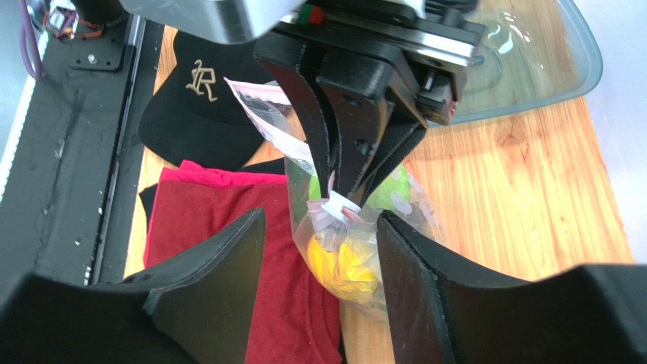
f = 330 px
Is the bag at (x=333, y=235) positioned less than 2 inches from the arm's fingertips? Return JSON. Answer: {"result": true}
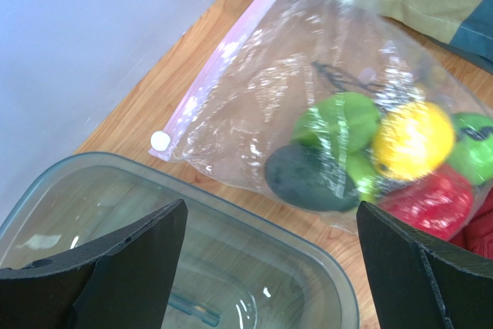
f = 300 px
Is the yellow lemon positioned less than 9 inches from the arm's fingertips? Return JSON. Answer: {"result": true}
